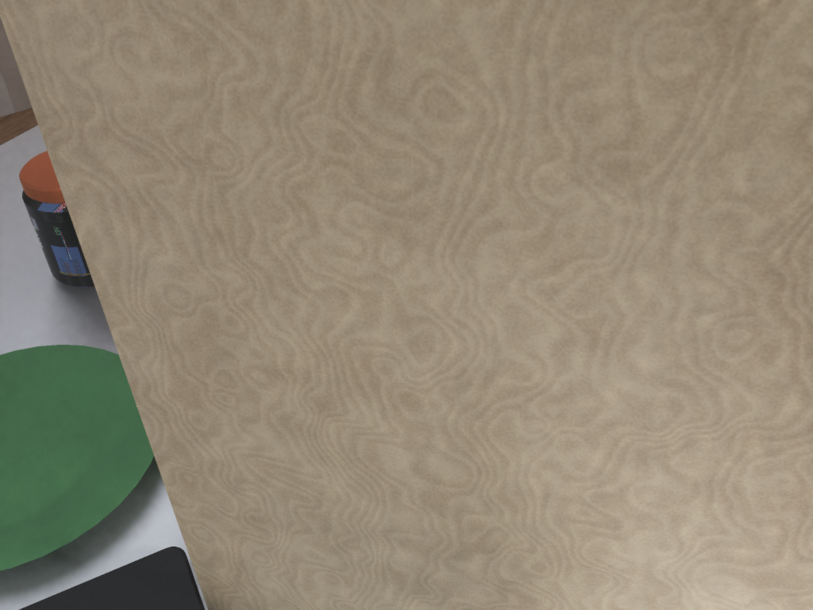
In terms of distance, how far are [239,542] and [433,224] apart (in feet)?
0.782

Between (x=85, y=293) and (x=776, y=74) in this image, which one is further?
(x=85, y=293)

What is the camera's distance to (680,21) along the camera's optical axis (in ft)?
0.587

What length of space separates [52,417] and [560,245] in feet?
1.557

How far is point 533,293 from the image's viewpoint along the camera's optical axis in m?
0.241

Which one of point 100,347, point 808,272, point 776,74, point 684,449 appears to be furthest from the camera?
point 100,347

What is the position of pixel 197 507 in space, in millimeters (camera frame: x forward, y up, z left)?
(388, -101, 105)

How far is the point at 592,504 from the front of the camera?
297mm

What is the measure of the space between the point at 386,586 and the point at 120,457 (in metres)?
0.246

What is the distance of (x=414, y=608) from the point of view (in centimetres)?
38.8

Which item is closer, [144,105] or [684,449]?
[144,105]

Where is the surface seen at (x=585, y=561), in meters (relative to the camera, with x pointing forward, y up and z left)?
(0.321, -0.106, -0.074)

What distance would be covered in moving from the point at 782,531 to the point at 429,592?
167mm

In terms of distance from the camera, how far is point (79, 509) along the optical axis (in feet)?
1.652

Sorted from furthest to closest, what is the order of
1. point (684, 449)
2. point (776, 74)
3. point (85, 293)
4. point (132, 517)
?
1. point (85, 293)
2. point (132, 517)
3. point (684, 449)
4. point (776, 74)

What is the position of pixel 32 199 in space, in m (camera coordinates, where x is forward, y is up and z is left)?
(0.646, 0.088, 0.312)

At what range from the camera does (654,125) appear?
19.6 cm

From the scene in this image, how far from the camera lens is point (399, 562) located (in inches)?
14.36

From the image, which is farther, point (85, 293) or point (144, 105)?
point (85, 293)

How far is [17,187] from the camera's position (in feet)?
2.728

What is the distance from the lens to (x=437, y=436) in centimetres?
29.8

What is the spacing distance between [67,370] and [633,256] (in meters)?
0.506

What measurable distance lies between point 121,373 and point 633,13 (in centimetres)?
50.9
